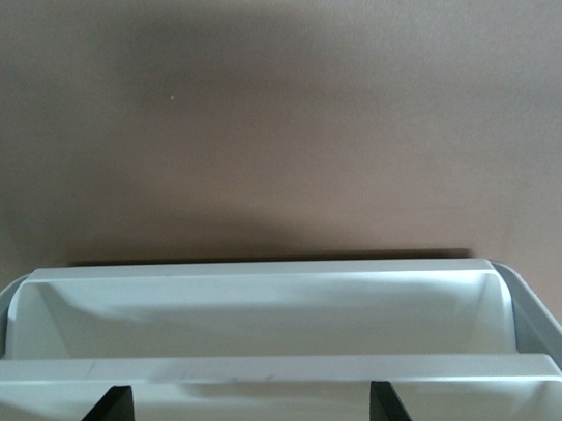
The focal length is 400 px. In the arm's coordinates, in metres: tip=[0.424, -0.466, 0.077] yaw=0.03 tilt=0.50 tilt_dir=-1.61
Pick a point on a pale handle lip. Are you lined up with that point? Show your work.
Pale handle lip: at (256, 368)
Going straight down, the gripper lands at: (254, 391)
Offset right in the image ≈ 0.001 m
Offset up in the image ≈ 0.013 m
Image right, in the arm's axes = (cos(yaw), sin(yaw)) = (cos(0.03), sin(0.03)) = (1.000, 0.030)
Image up, in the arm's axes = (-sin(yaw), cos(yaw)) = (-0.030, 1.000)
Move = offset right · image right + offset up · image up = 0.001 · (1.000, 0.030) + 0.013 · (-0.030, 1.000) = (0.001, 0.013) m
New position = tip + move = (0.424, -0.466) + (0.001, 0.013) = (0.425, -0.453) m
Distance to move = √(0.001² + 0.013²) = 0.013 m
Lined up (within 0.02 m)? 0.013 < 0.02, so yes
